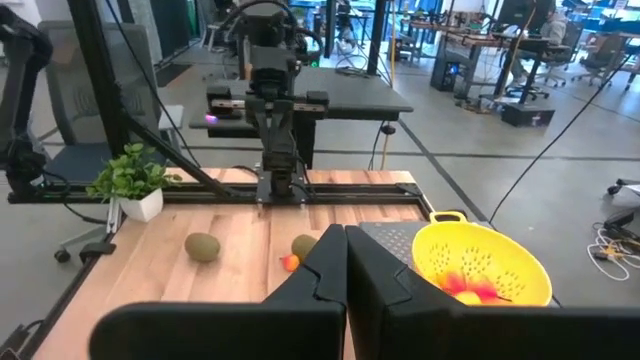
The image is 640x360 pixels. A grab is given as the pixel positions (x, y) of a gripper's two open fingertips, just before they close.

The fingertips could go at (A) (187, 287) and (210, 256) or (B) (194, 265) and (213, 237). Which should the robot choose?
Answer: B

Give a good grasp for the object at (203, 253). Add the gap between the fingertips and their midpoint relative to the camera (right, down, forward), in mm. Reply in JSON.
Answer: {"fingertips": [[183, 251], [222, 249]], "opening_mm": 77, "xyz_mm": [-230, 139, 653]}

